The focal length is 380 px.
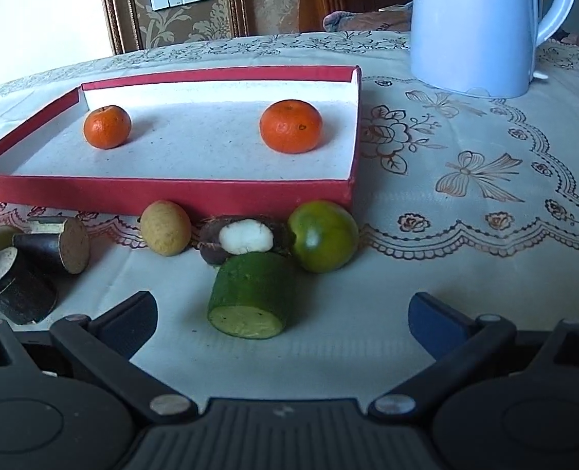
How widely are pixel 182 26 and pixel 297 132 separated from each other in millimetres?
895

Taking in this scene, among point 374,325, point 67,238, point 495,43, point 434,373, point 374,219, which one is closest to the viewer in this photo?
point 434,373

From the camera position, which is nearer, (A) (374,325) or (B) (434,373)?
(B) (434,373)

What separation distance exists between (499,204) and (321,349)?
145 millimetres

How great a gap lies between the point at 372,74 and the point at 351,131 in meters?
0.157

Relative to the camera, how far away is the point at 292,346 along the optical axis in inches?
6.10

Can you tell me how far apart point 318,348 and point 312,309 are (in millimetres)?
21

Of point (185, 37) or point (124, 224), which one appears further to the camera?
point (185, 37)

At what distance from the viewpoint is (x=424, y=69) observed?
37.8cm

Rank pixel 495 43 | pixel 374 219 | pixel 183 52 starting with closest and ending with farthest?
pixel 374 219 → pixel 495 43 → pixel 183 52

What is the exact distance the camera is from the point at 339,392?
0.137 meters

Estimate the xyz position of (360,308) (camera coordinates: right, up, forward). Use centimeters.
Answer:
(3.1, -3.3, 16.7)

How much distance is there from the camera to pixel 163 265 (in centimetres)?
19.7

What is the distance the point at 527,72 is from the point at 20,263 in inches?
19.06

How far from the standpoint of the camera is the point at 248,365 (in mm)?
149

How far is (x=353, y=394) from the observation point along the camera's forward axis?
13.6 centimetres

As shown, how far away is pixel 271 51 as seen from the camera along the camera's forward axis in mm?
510

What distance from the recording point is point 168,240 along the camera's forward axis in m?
0.193

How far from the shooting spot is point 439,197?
223mm

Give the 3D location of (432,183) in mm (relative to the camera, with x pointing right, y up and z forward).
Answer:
(93, 32, 235)

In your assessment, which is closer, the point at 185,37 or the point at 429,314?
the point at 429,314

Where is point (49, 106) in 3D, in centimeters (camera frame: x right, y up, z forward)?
(-26.0, 13.3, 33.8)

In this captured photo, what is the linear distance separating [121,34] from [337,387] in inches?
39.68
